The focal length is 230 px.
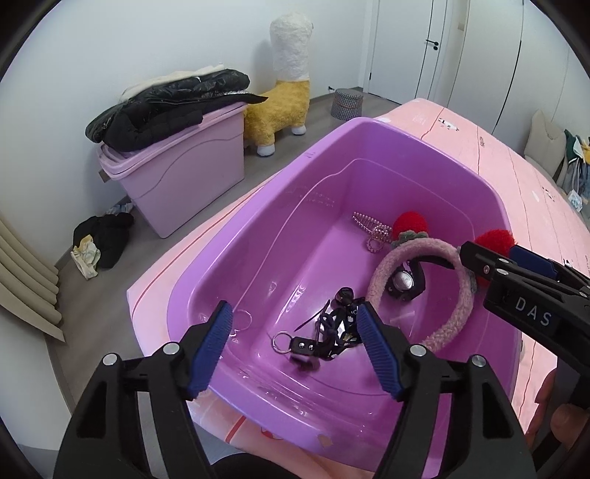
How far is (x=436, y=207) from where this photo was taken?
30.7 centimetres

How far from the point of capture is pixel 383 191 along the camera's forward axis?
1.129 feet

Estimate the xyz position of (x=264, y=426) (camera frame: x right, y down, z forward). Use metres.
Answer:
(-0.014, 0.083, 0.080)

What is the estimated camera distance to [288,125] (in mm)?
1372

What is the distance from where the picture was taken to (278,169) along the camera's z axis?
1269mm

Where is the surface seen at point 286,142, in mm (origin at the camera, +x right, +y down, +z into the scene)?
(-61, -721, 1453)

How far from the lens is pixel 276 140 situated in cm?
147.4

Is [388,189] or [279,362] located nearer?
[279,362]

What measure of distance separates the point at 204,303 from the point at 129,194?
862mm

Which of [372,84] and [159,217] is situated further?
[372,84]

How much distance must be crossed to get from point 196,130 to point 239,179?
0.464 m

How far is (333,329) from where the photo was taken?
0.911 feet

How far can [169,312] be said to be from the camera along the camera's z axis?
0.105 meters

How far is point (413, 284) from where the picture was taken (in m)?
0.295

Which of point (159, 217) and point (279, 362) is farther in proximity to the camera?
point (159, 217)

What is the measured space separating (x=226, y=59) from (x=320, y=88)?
4.112ft

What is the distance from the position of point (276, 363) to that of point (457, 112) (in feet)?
7.840

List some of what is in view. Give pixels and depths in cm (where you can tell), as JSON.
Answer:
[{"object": "watch", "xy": [406, 282], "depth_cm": 30.4}, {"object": "fuzzy pink headband", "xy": [424, 251], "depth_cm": 24.8}, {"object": "jacket", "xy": [166, 107], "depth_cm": 65.6}, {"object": "purple tub", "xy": [369, 133], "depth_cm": 28.4}, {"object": "lidded bin", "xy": [184, 173], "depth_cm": 84.1}, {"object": "bed", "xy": [516, 177]}]
